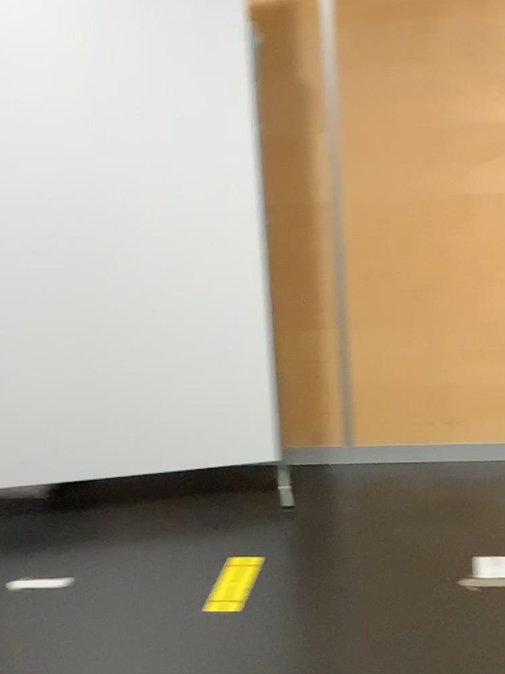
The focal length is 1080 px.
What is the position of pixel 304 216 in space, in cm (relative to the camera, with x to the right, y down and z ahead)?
(21, -47, 429)

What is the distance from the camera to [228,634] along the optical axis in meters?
3.05

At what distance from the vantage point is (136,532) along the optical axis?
3.85 m

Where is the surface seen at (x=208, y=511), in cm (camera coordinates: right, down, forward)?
(-17, 65, 400)

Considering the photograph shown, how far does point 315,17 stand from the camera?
4.12 m

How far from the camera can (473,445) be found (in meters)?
4.35

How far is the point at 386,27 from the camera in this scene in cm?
408

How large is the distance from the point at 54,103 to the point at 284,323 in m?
1.21

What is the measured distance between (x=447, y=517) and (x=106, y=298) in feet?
4.76

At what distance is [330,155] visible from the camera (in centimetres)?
422

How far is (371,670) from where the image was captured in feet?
9.12

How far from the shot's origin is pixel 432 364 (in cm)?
432

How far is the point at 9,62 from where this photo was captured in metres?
3.76

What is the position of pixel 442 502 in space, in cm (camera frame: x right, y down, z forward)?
(70, 60, 391)
